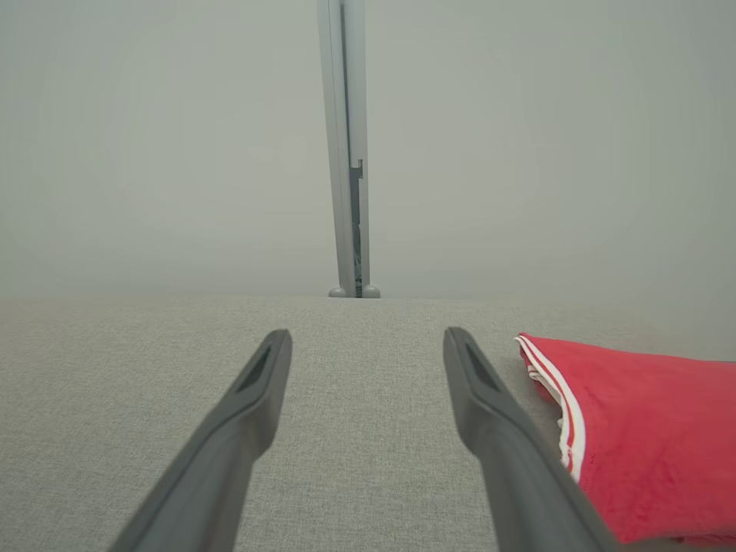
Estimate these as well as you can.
Q: From this vantage point, how far off is the spot at (603,78)? Tell me briefly.
A: The depth of the spot at (603,78) is 651 mm.
Q: Depth reading at the spot at (185,328)? Tell me briefly.
A: The scene depth at the spot at (185,328) is 442 mm.
Q: From this vantage point, how far off is the spot at (194,472)? Answer in a sentence.
A: In this image, the depth of the spot at (194,472) is roughly 60 mm.
Q: Guess how far the spot at (317,188) is from the lens. Answer in a sentence.
A: In camera coordinates, the spot at (317,188) has a depth of 758 mm.
Q: Estimate the distance from the camera to the spot at (622,460). Answer in a sentence.
A: The range from the camera to the spot at (622,460) is 215 mm.
Q: Is distance camera to the spot at (142,195) smaller than 1500 mm? Reply YES or NO.
A: YES
Q: So how far is the spot at (142,195) from the spot at (317,188)? Answer in a sentence.
A: The distance of the spot at (142,195) from the spot at (317,188) is about 370 mm.
Q: What's the camera's distance to the spot at (287,111)? Tell me briefly.
A: The scene depth at the spot at (287,111) is 704 mm.
